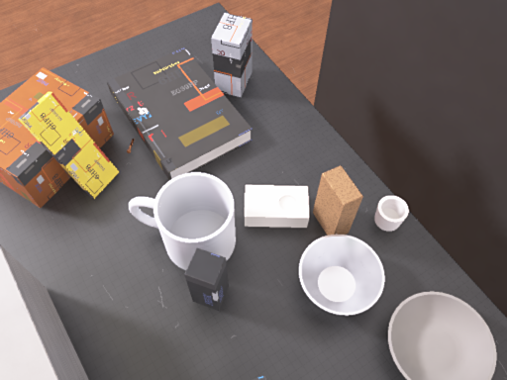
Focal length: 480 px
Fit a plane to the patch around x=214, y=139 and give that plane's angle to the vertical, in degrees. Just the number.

90

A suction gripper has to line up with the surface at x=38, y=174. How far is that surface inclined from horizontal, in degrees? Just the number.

90

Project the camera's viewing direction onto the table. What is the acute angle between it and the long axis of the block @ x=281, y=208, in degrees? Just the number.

90

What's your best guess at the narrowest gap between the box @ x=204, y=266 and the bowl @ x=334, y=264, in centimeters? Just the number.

7.4

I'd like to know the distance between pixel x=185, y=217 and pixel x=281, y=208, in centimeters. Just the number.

11.4

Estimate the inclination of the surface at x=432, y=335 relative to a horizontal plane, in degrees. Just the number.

0

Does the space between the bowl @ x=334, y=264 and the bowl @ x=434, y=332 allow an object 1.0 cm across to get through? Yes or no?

Yes

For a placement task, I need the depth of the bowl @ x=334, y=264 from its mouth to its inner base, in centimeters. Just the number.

3.3

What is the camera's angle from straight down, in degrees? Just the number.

31

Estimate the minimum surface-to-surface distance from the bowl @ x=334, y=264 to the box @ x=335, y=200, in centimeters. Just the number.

0.7

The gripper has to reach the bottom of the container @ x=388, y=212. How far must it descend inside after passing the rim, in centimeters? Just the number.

2.1

